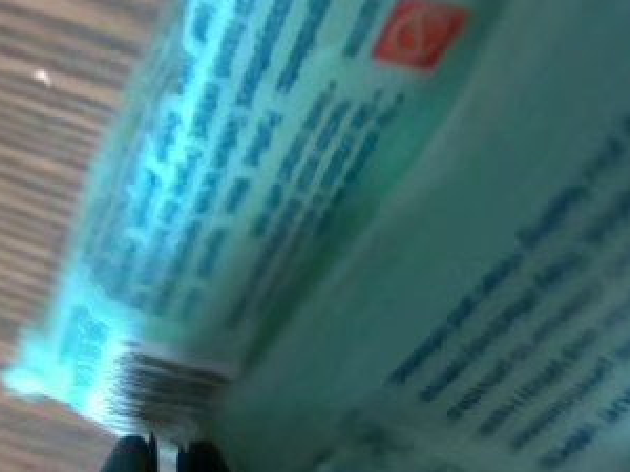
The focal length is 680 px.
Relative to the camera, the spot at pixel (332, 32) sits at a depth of 6.9 cm.
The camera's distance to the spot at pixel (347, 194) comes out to 8.0 cm.
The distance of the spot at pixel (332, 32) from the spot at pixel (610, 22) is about 2.5 cm.
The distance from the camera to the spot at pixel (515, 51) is 7.1 cm.
